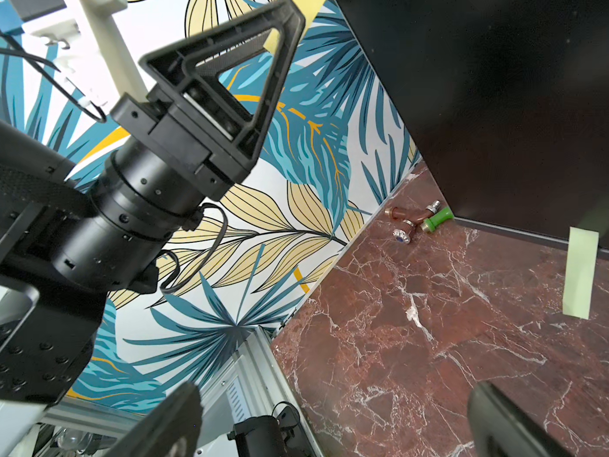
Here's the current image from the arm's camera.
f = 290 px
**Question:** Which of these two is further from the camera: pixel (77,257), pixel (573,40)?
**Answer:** pixel (77,257)

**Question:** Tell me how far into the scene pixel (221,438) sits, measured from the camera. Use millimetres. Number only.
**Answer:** 399

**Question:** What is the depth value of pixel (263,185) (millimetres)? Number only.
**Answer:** 610

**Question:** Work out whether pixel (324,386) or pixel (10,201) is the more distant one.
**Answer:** pixel (324,386)

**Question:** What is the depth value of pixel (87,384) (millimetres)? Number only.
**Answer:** 604

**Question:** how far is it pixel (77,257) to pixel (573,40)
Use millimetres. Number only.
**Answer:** 298

